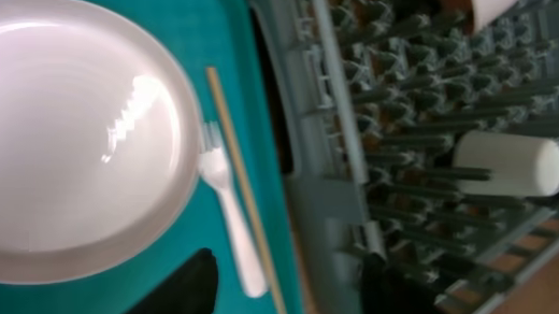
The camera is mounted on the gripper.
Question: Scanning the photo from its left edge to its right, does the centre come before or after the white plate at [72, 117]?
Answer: after

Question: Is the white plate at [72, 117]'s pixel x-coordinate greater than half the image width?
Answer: no

